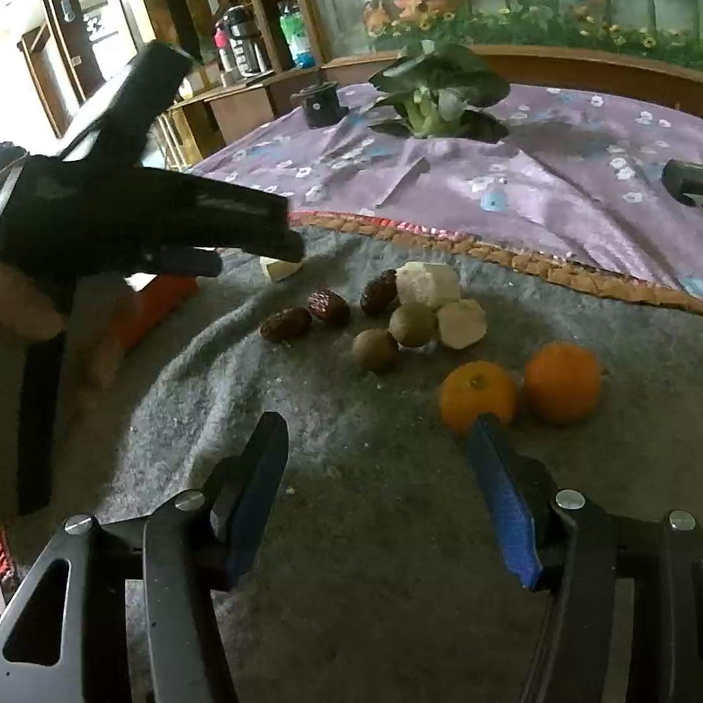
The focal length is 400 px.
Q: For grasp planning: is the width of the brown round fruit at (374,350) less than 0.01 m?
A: No
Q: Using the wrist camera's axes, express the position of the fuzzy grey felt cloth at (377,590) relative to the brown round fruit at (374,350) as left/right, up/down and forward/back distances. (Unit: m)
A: right by 0.001, down by 0.088, back by 0.066
